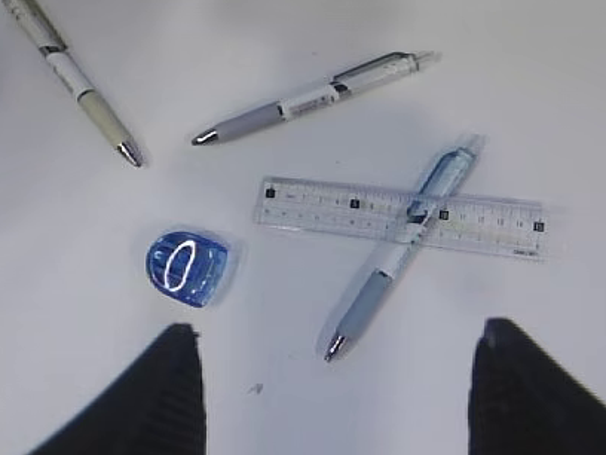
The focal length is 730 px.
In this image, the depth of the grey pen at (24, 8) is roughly 17.5 inches.
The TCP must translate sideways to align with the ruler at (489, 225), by 3.6 inches right.
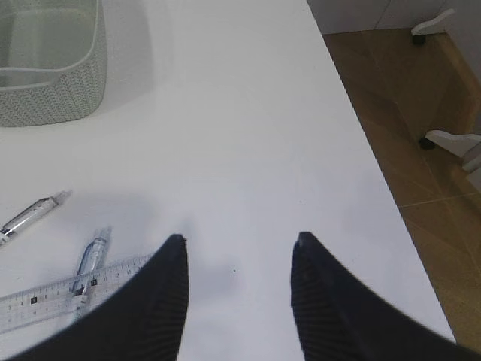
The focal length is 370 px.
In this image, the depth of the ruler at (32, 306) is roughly 12.2 inches.
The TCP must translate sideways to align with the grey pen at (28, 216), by 7.5 inches left.
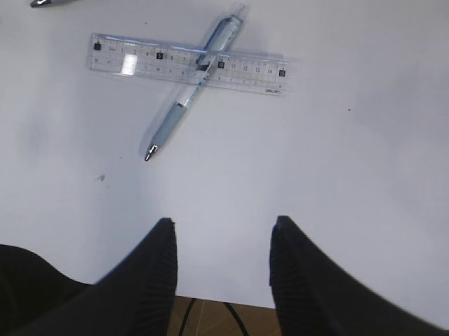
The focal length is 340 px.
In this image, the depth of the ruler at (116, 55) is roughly 10.9 inches.
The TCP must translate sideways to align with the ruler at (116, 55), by 3.2 inches left.
